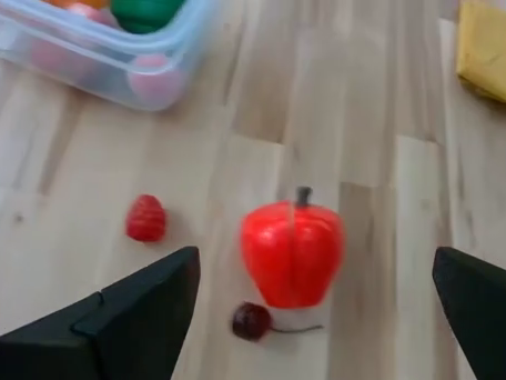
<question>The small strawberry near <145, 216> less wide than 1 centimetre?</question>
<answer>no</answer>
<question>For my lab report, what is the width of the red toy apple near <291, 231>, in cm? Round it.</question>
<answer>approx. 6 centimetres</answer>
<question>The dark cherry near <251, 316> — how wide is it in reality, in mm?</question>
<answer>approx. 22 millimetres</answer>
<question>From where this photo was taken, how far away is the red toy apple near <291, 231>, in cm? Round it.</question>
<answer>approx. 18 centimetres</answer>
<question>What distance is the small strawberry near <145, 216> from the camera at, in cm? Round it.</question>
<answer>approx. 20 centimetres</answer>
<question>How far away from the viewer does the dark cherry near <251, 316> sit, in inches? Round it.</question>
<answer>approx. 8 inches</answer>
